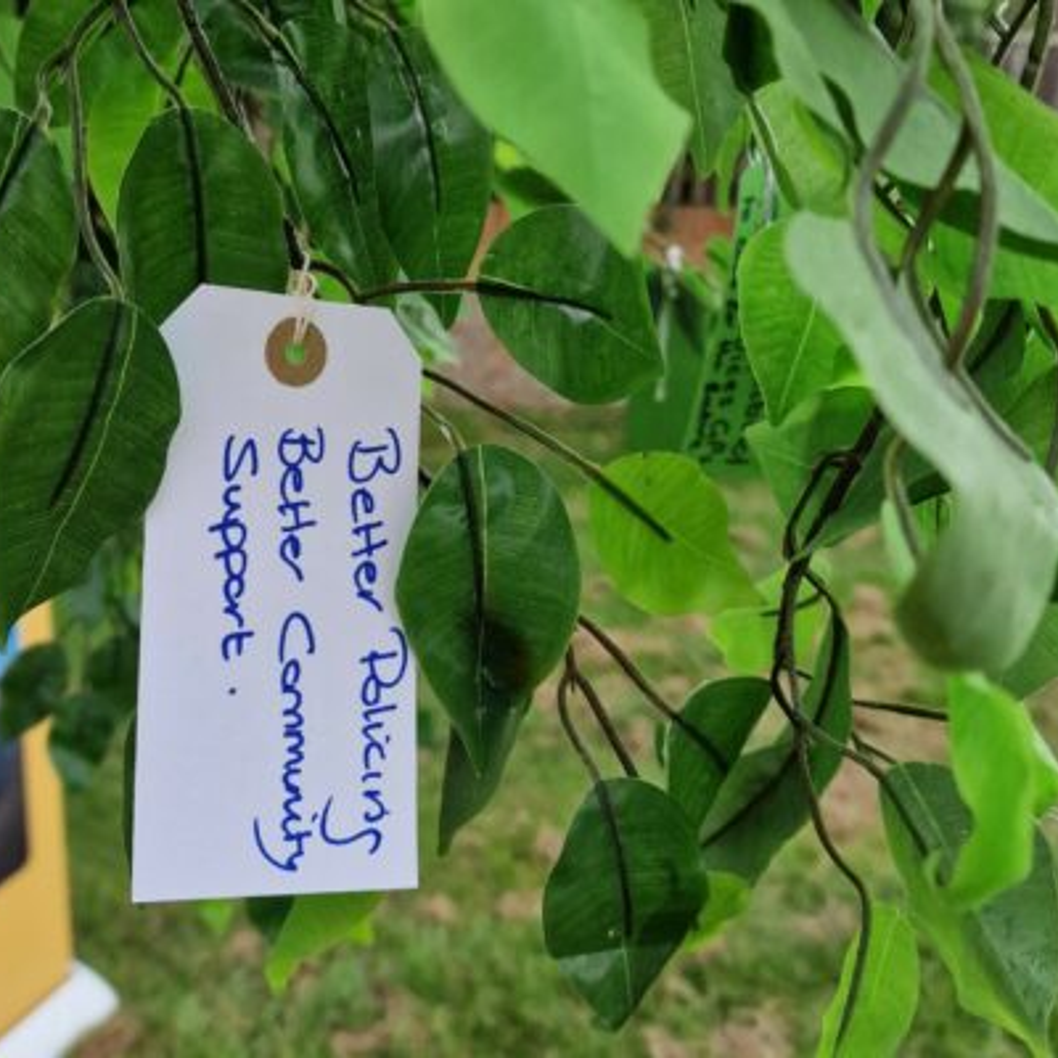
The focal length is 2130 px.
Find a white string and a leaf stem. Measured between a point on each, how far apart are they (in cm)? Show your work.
White string: at (302, 294), depth ≈ 44.7 cm
Leaf stem: at (85, 173), depth ≈ 43.2 cm
Offset in the image plane ≈ 5.0 cm
Depth offset = 44.7 − 43.2 = 1.5 cm
Distance = √(offset in the image plane² + depth offset²) = √(5.0² + 1.5²) = 5.2 cm
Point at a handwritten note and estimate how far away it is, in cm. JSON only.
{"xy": [281, 609], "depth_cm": 45.7}
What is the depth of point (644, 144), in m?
0.300
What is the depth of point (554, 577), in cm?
42.4
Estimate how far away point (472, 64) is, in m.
0.308
